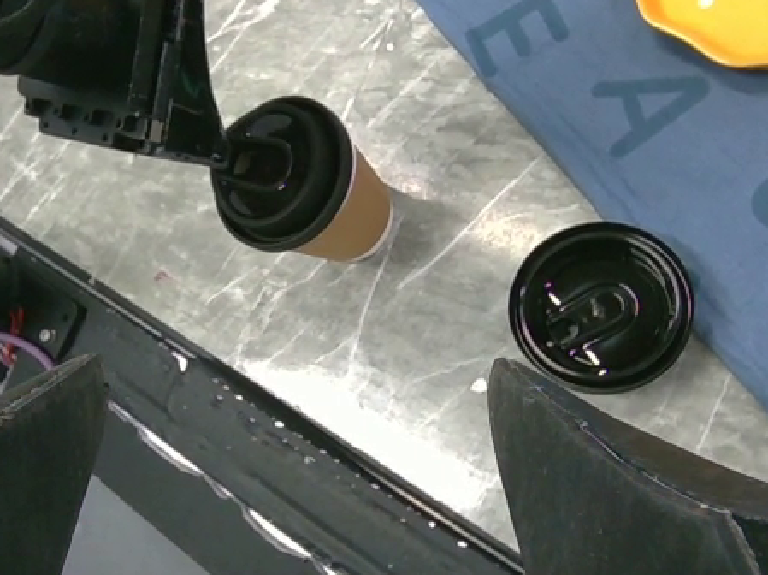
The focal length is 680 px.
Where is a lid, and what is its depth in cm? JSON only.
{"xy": [602, 295], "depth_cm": 35.6}
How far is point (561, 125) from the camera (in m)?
0.403
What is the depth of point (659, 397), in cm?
35.6
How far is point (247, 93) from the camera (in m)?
0.529
